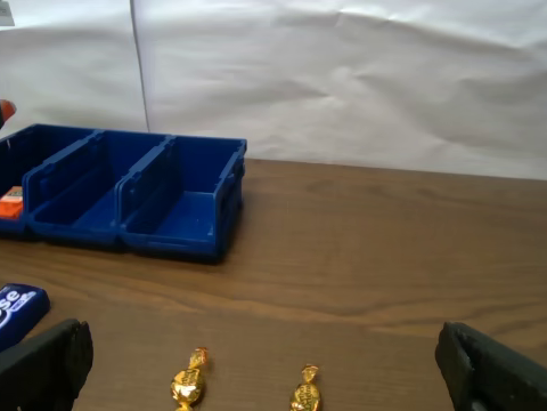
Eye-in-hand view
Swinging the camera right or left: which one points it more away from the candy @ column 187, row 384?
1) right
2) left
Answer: 1)
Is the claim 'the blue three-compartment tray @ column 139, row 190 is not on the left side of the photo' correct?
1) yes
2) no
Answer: 2)
